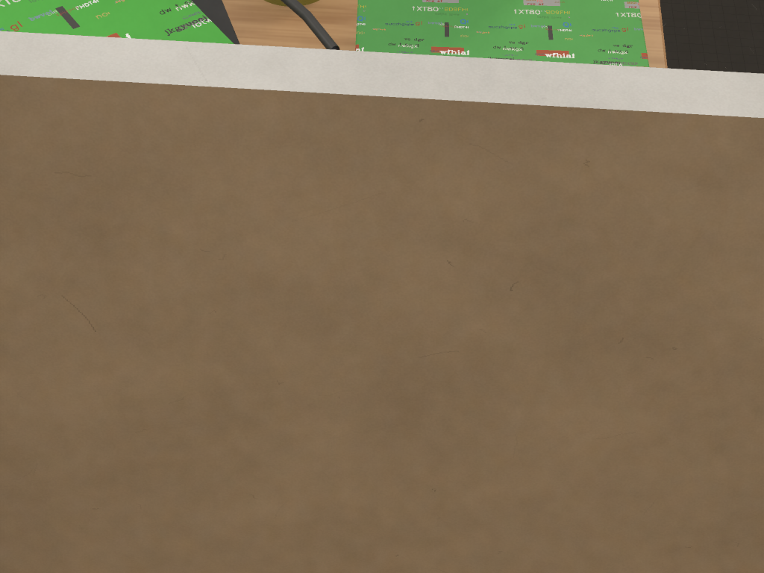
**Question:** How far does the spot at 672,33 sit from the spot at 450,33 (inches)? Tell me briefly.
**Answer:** Approximately 66.6 inches.

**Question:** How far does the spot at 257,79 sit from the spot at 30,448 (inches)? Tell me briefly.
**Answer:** Approximately 8.5 inches.

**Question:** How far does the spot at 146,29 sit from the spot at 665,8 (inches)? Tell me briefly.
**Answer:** Approximately 72.5 inches.

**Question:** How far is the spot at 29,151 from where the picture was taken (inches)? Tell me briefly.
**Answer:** That's 17.0 inches.

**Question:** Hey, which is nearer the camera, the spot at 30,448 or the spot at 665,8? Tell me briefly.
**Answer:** I'd say the spot at 30,448.

